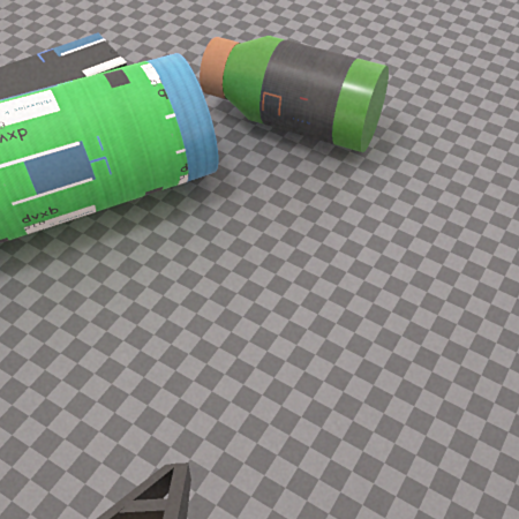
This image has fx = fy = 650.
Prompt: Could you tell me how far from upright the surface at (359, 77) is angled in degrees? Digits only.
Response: 74

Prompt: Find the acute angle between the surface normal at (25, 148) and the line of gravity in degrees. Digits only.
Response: 37

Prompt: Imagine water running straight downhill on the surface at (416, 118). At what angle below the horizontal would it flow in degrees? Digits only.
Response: 0

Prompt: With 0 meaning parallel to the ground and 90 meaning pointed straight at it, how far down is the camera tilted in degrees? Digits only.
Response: 52

